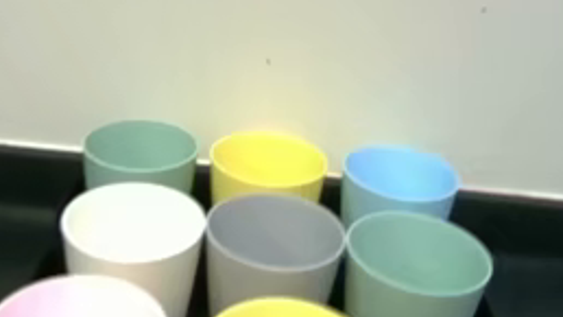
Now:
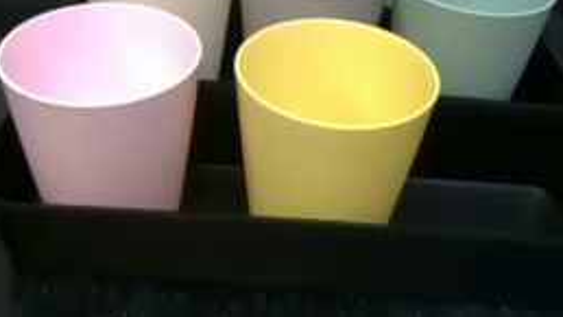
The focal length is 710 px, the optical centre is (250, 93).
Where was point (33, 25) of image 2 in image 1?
[13, 303]
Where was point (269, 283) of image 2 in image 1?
out of view
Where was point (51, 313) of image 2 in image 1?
out of view
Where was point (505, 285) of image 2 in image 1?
out of view
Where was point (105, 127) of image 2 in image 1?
out of view
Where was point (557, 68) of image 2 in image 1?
out of view
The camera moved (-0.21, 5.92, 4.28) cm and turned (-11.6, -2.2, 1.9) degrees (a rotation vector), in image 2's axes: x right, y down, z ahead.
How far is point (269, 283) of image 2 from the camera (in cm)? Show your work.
In image 1: out of view, so can't triangulate
Depth by eye ≈ 28.1 cm
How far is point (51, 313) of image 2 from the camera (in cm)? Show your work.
In image 1: out of view, so can't triangulate
Depth by eye ≈ 27.5 cm
